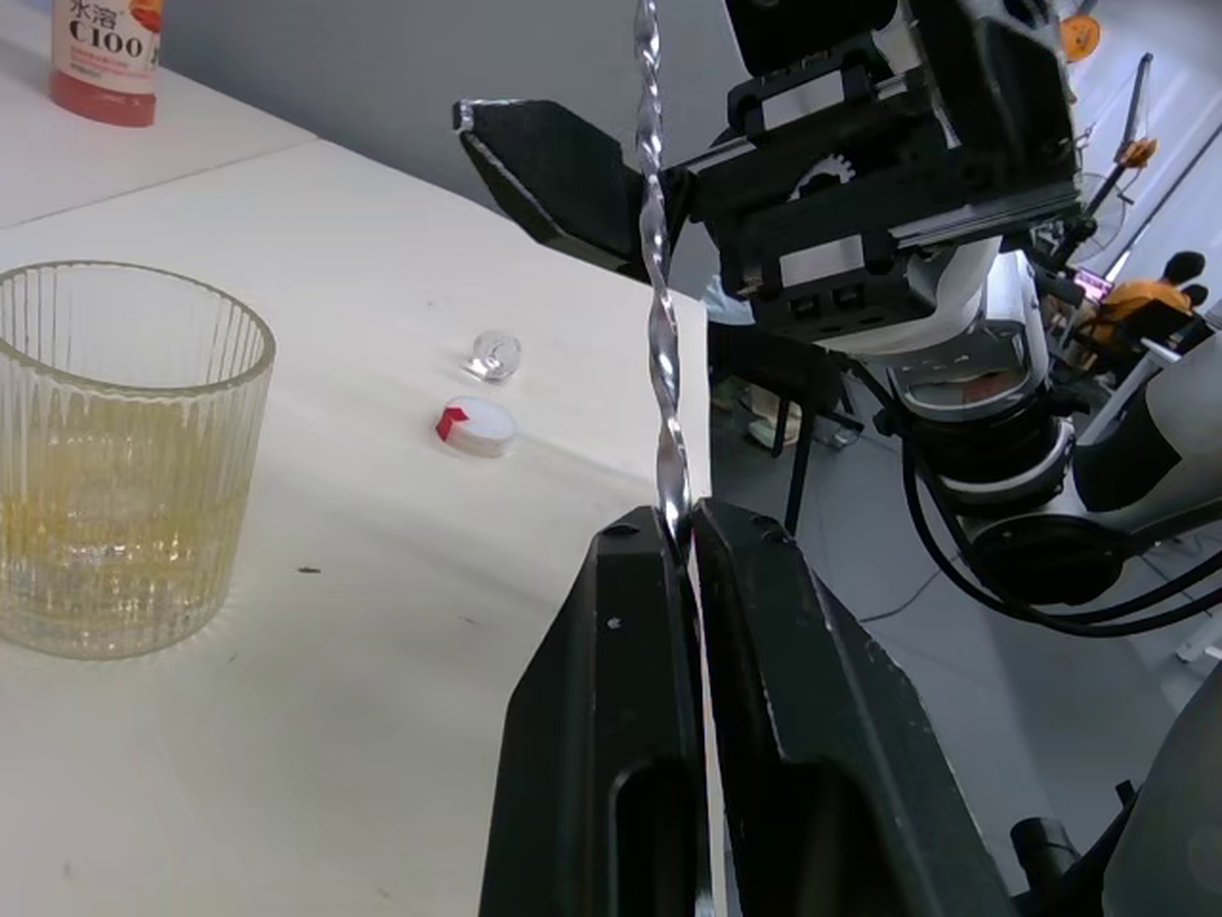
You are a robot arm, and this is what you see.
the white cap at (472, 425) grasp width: 4 cm
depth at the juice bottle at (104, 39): 50 cm
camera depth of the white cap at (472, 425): 39 cm
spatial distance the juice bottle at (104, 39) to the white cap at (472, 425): 39 cm
